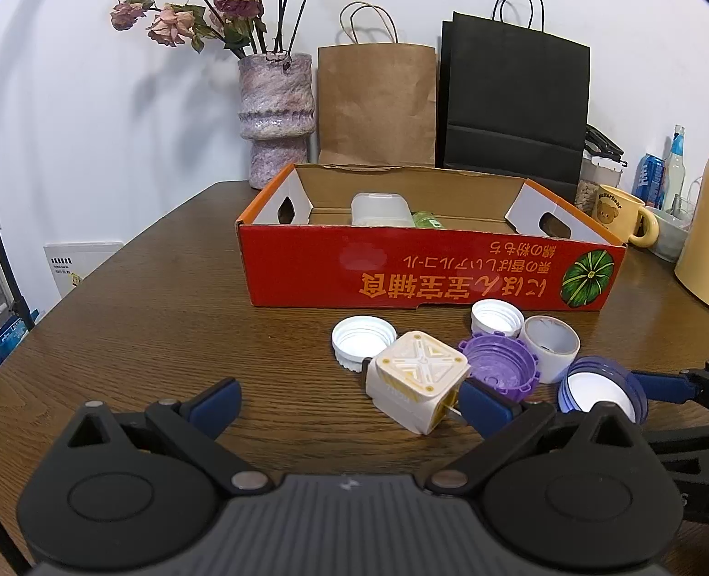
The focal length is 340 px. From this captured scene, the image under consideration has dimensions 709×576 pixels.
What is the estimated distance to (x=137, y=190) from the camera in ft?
2.298

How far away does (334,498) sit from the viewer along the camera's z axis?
2.08 inches

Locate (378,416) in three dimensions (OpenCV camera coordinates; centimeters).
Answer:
(1.4, 7.2, 18.0)

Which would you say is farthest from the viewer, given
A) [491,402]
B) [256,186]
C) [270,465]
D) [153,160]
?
[153,160]

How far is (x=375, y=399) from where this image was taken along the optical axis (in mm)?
182

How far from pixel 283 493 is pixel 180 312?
247 millimetres

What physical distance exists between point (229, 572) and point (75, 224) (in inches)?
44.04

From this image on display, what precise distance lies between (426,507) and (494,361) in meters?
0.165

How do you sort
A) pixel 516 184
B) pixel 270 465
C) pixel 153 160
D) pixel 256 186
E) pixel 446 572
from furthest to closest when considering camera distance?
pixel 153 160 > pixel 256 186 > pixel 516 184 > pixel 270 465 > pixel 446 572

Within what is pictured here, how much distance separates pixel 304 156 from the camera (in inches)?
22.74

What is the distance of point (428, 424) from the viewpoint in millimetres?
160

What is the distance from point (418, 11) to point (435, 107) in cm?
20.7

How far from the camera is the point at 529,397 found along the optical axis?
188 mm

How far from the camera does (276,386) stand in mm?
198

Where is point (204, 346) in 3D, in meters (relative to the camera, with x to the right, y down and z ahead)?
(-0.108, 0.041, 0.226)

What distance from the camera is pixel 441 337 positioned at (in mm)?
241

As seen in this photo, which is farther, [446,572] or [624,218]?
[624,218]

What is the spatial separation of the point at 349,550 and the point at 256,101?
574 millimetres

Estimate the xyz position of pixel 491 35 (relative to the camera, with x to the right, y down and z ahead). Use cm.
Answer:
(22.0, -40.6, 40.2)

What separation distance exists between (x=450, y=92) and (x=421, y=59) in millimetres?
92

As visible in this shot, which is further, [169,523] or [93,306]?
[93,306]

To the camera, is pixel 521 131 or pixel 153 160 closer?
pixel 521 131

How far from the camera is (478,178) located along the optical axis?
430 millimetres
